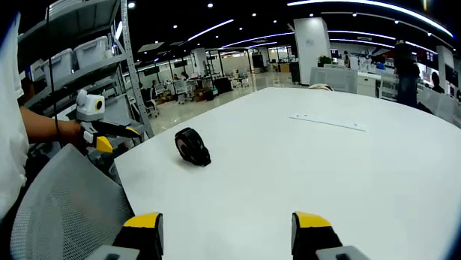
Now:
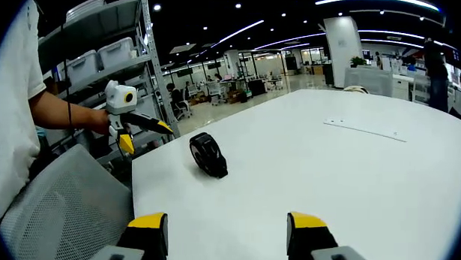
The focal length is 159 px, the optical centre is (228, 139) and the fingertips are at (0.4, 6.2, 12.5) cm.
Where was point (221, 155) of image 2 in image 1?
[204, 146]
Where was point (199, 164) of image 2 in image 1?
[184, 156]
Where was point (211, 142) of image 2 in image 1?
[195, 135]
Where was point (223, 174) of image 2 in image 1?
[207, 163]
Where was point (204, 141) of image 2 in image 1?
[190, 135]
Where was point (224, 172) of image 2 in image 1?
[208, 161]
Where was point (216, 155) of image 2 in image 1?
[200, 147]
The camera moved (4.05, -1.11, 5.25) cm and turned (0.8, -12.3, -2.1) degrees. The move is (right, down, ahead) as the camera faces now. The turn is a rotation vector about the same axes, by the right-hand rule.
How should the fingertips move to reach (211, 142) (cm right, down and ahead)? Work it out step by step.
Match in image 1: (195, 135)
Lens distortion: small
With the camera's turn undone = (195, 135) rotated by (-0.8, 12.3, 2.1) degrees = (230, 137)
Disparity in x = 230 - 211 = 19 px
Pixels from centre = 230 - 228 = 2 px
Depth = (focal length · move right - pixels from centre · move ahead) / disparity = (159 · 4.05 - 2 · 5.25) / 19 = (643.95 - 10.5) / 19 = 633.45 / 19 = 33.3 cm
Right of the camera = (x - centre x) · depth / focal length = (211 - 228) · 33.3 / 159 = -3.6 cm
Down from the camera = (y - centre y) · depth / focal length = (142 - 139) · 33.3 / 159 = 0.6 cm
From the fingertips = (right, down, depth) - fingertips = (-3.6, 0.6, 33.3) - (0.4, 6.2, 12.5) = (-4.0, -5.6, 20.8) cm
Is that point where the fingertips would close? no
